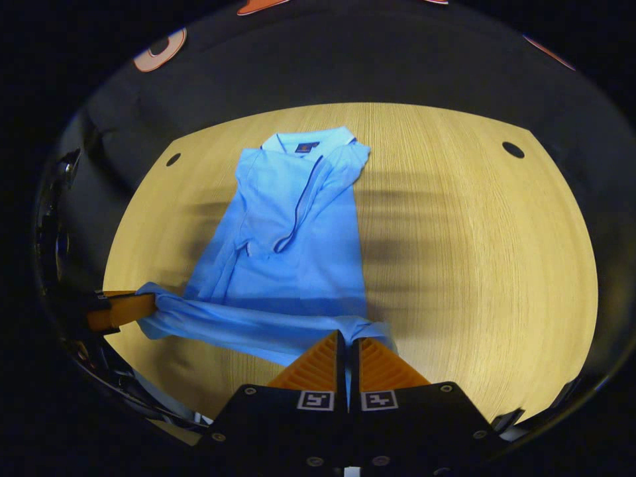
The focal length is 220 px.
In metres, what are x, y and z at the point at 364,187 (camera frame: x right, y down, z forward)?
(0.063, -0.081, 0.282)

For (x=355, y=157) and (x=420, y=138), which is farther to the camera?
(x=420, y=138)

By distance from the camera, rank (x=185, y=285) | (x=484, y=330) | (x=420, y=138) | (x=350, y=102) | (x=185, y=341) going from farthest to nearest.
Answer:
(x=350, y=102) → (x=420, y=138) → (x=185, y=285) → (x=185, y=341) → (x=484, y=330)

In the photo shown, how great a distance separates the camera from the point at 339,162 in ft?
0.921

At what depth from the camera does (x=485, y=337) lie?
0.157m

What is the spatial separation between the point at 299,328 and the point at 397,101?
0.551 meters

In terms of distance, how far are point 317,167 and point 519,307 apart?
34.5cm

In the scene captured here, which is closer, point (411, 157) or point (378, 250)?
point (378, 250)

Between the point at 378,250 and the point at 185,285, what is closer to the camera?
the point at 378,250

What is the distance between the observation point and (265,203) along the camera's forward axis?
285mm

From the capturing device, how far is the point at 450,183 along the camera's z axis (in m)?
0.257

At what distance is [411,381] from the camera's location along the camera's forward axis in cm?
7.2

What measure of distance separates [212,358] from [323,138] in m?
0.435

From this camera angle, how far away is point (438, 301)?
19.3 centimetres

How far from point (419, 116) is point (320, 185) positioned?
0.316m

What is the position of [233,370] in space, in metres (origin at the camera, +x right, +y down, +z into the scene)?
(-0.113, 0.183, 0.202)

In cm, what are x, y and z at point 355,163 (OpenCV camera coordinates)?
(5.0, -12.1, 27.9)

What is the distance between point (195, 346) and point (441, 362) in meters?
0.313

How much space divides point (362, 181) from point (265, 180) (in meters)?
0.145

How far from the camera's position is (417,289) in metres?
0.205

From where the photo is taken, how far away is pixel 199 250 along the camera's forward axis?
29.6 cm

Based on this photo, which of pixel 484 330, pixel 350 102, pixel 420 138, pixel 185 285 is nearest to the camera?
pixel 484 330

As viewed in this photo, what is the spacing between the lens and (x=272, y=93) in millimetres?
405
